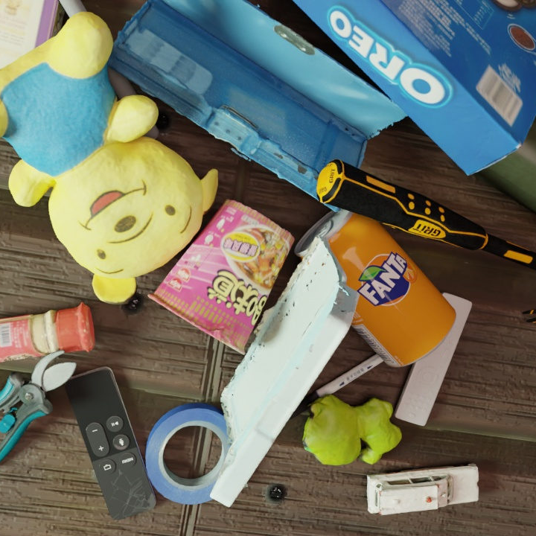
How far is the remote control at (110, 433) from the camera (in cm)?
63.9
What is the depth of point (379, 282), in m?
0.571
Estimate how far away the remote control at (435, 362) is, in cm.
66.1
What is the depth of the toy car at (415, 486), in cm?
66.5
